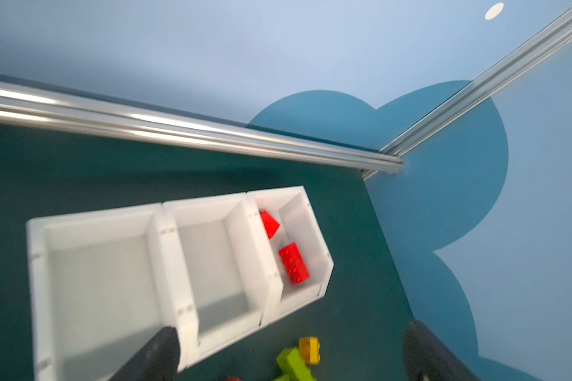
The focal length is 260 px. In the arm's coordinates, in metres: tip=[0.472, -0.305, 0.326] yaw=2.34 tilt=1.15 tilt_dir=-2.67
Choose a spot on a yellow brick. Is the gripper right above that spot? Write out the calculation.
Yellow brick: pixel (306, 343)
Going straight down, the gripper lands at: (146, 349)
Error right in the image ≈ 0.222 m
Error up in the image ≈ 0.009 m
Image right, in the arm's axes = (cos(yaw), sin(yaw)) = (cos(2.34), sin(2.34)) = (-0.696, 0.718)
Image up, in the arm's axes = (-sin(yaw), cos(yaw)) = (-0.718, -0.696)
Move = error right × image right + error up × image up = 0.222 × (-0.696, 0.718) + 0.009 × (-0.718, -0.696) = (-0.161, 0.153) m
Goal = tip + move = (0.472, -0.305) + (-0.161, 0.153) = (0.311, -0.152) m
Distance to move = √((-0.161)² + 0.153²) = 0.222 m
Lined up (within 0.02 m)? 0.222 ≥ 0.02, so no
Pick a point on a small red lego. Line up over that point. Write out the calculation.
Small red lego: pixel (291, 257)
Going straight down, the gripper lands at: (146, 349)
Error right in the image ≈ 0.188 m
Error up in the image ≈ 0.125 m
Image right, in the arm's axes = (cos(yaw), sin(yaw)) = (cos(2.34), sin(2.34)) = (-0.696, 0.718)
Image up, in the arm's axes = (-sin(yaw), cos(yaw)) = (-0.718, -0.696)
Move = error right × image right + error up × image up = 0.188 × (-0.696, 0.718) + 0.125 × (-0.718, -0.696) = (-0.221, 0.048) m
Goal = tip + move = (0.472, -0.305) + (-0.221, 0.048) = (0.251, -0.257) m
Distance to move = √((-0.221)² + 0.048²) = 0.226 m
Lined up before moving (within 0.02 m)? 0.226 ≥ 0.02, so no
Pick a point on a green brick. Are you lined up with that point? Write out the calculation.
Green brick: pixel (291, 364)
Going straight down, the gripper lands at: (146, 349)
Error right in the image ≈ 0.186 m
Error up in the image ≈ -0.015 m
Image right, in the arm's axes = (cos(yaw), sin(yaw)) = (cos(2.34), sin(2.34)) = (-0.696, 0.718)
Image up, in the arm's axes = (-sin(yaw), cos(yaw)) = (-0.718, -0.696)
Move = error right × image right + error up × image up = 0.186 × (-0.696, 0.718) + (-0.015) × (-0.718, -0.696) = (-0.119, 0.144) m
Goal = tip + move = (0.472, -0.305) + (-0.119, 0.144) = (0.353, -0.161) m
Distance to move = √((-0.119)² + 0.144²) = 0.187 m
Lined up (within 0.02 m)? 0.187 ≥ 0.02, so no
